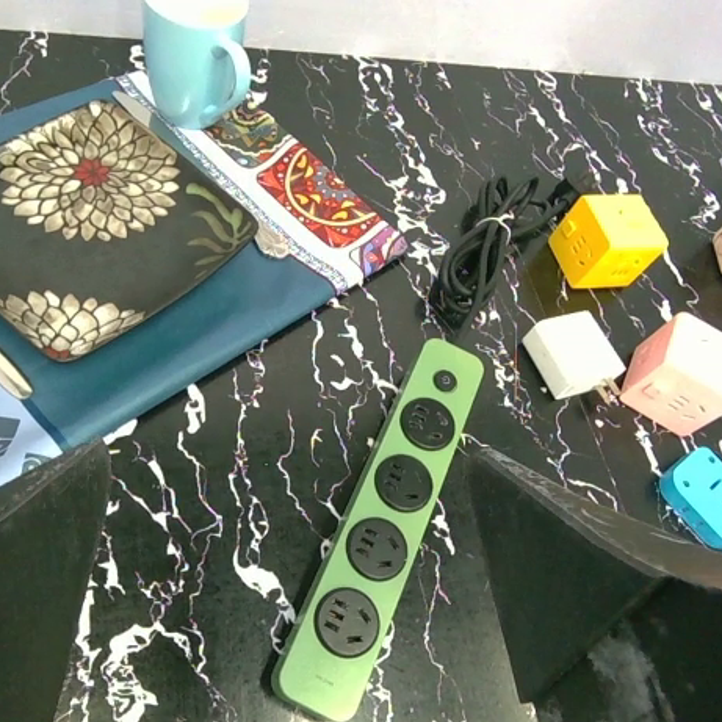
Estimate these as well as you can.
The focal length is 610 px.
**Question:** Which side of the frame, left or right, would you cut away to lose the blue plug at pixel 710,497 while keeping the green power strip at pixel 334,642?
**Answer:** Right.

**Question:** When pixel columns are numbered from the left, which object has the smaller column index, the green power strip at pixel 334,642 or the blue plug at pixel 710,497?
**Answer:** The green power strip.

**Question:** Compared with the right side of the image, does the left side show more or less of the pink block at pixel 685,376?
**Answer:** Less.

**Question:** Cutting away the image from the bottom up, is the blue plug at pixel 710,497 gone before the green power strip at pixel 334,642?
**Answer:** No.

